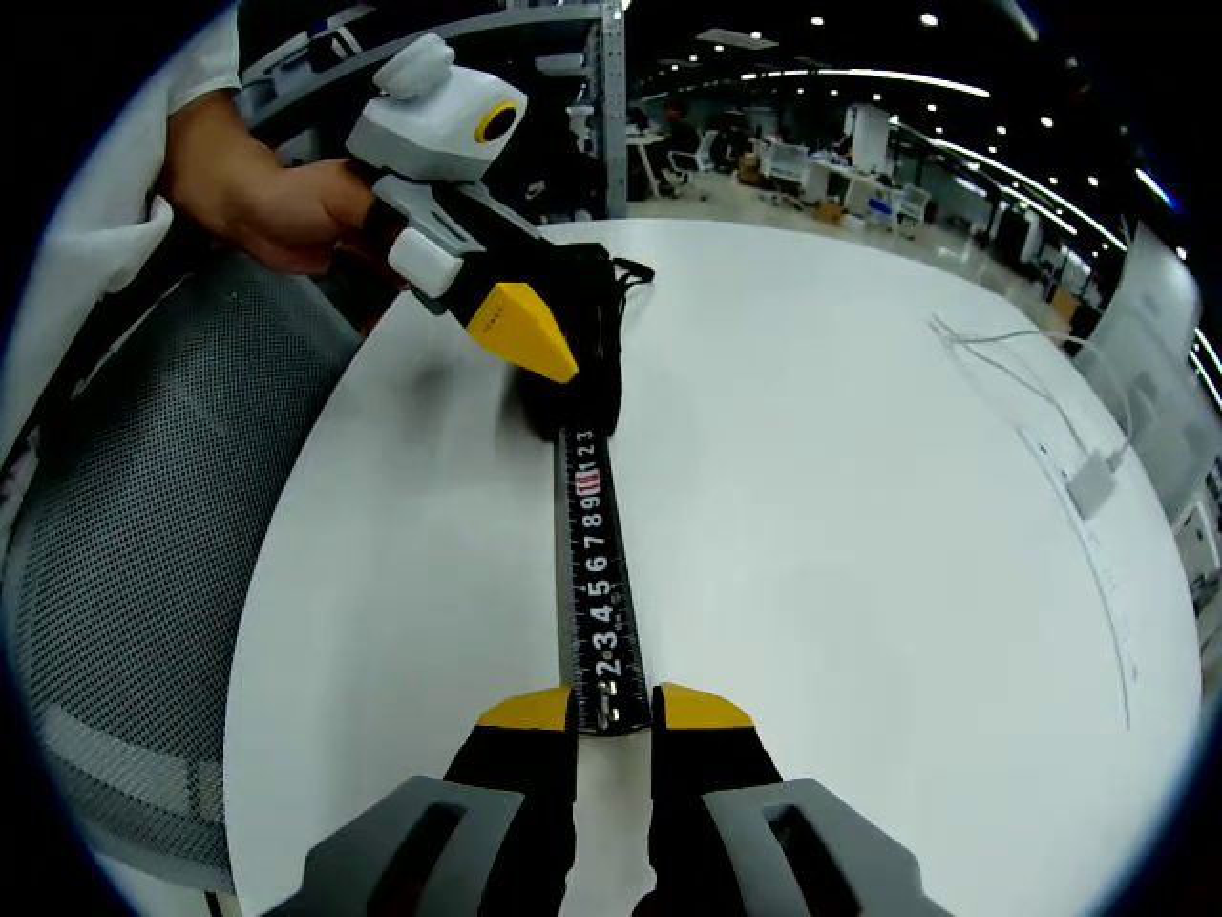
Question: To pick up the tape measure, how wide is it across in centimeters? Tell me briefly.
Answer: I'd put it at 2.5 centimetres.

